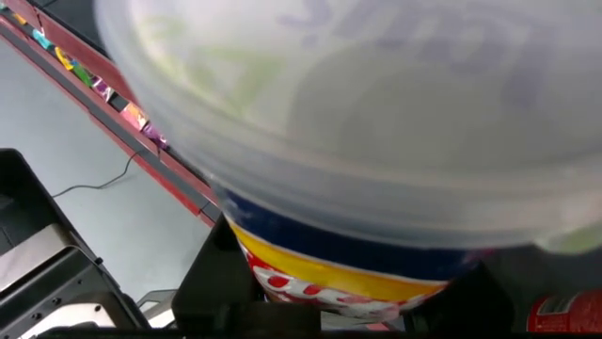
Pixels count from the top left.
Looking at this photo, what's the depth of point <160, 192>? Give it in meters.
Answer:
Close to 1.356 m.
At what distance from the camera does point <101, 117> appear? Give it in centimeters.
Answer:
Somewhere near 151.3 cm.
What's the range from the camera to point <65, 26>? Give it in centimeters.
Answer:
Point <65, 26> sits about 48.1 cm away.
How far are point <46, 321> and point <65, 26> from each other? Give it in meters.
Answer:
roughly 0.432 m
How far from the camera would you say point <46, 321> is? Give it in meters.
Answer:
0.407 m from the camera.
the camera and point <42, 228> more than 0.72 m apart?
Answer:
No.
